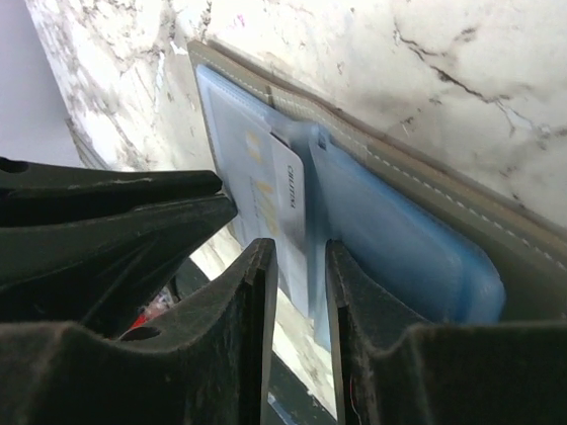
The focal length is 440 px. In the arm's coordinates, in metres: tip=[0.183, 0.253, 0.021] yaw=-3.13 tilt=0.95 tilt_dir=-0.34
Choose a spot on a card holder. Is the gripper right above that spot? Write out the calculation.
Card holder: pixel (551, 267)
Spot straight below the gripper: (305, 245)
Gap right in the picture ~ 0.071 m
Gap up in the picture ~ 0.037 m, ignoring height (the point only appears below the landing spot because of the viewpoint)
Picture right, in the arm's axes = (cos(yaw), sin(yaw)) = (cos(-3.13), sin(-3.13)) = (-1.000, -0.012)
Picture up, in the arm's axes = (-sin(yaw), cos(yaw)) = (0.012, -1.000)
Move = gap right * picture right + gap up * picture up = 0.071 * (-1.000, -0.012) + 0.037 * (0.012, -1.000) = (-0.071, -0.038) m
New position = tip + move = (0.183, 0.253) + (-0.071, -0.038) = (0.112, 0.215) m
Length of the move = sqrt((-0.071)**2 + (-0.038)**2) = 0.081 m
Lined up (within 0.02 m)? 0.081 >= 0.02, so no
